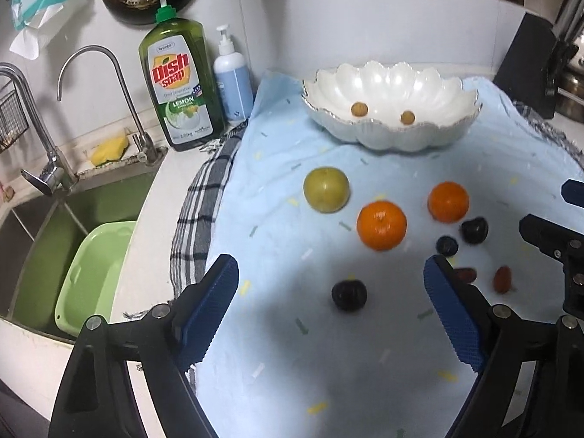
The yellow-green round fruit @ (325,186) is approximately 47 millimetres in width.
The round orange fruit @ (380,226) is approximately 45 millimetres in width.
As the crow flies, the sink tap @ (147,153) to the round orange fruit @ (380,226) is 431 millimetres.
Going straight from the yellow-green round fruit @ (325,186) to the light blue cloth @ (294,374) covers 173 millimetres.
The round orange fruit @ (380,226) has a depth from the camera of 228 millimetres.
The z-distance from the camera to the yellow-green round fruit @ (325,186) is 262 millimetres.
